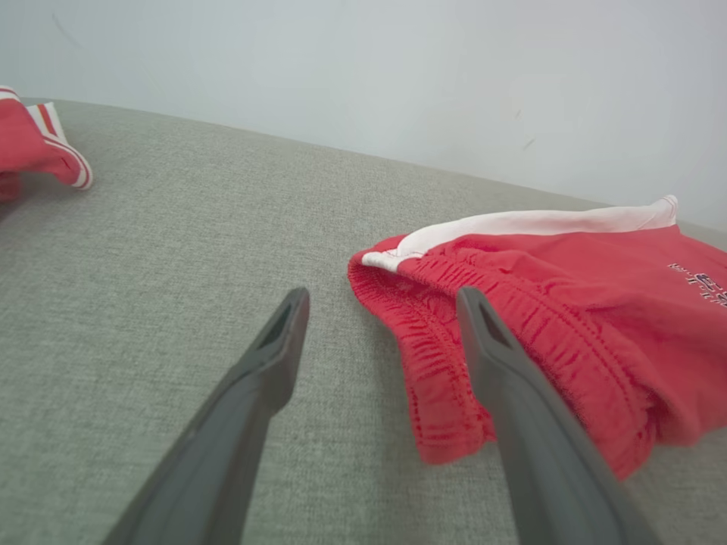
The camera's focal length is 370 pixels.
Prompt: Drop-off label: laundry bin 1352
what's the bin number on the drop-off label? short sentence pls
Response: The drop-off label says bin 1352.

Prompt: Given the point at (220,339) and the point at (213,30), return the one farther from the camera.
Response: The point at (213,30)

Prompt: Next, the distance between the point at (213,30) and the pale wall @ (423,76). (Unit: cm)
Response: ~27 centimeters

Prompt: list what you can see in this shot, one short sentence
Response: Two red and white pieces of fabric on a grey textured surface, a pale wall behind, and two grey gripper fingers in front.

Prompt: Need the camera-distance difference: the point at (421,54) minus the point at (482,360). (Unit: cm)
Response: ~39 centimeters

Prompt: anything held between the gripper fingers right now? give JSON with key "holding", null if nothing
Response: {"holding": null}

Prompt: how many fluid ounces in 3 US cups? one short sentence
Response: 3 US cups is 24 US fluid ounces.

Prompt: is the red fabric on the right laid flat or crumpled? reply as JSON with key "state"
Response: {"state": "crumpled"}

